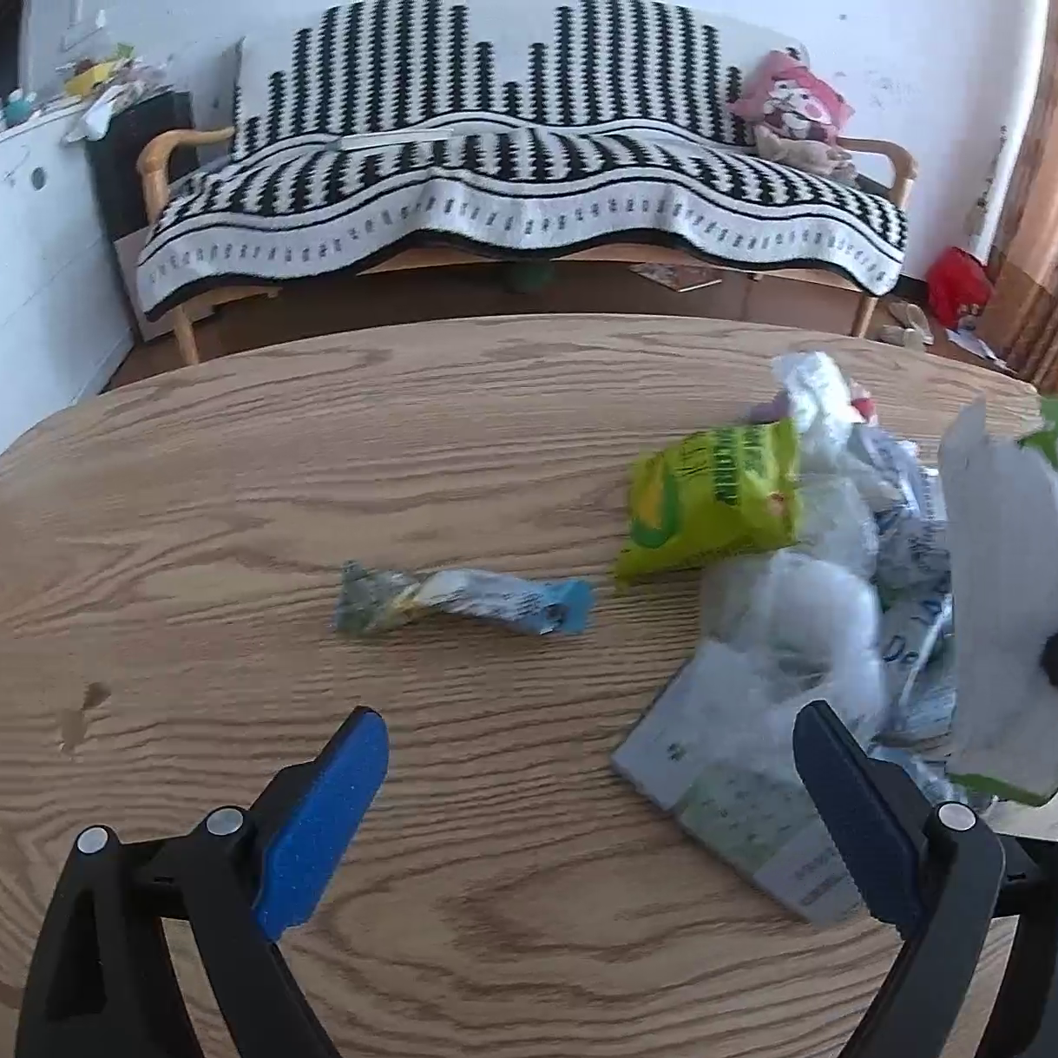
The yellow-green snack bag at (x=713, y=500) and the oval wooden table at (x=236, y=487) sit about 0.245 meters from each other.
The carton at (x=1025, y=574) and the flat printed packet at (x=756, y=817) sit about 0.113 meters from each other.
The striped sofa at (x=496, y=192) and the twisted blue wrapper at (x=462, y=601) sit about 0.866 meters from each other.
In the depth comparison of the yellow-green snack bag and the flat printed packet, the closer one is the flat printed packet.
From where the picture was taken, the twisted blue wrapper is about 0.197 meters away.
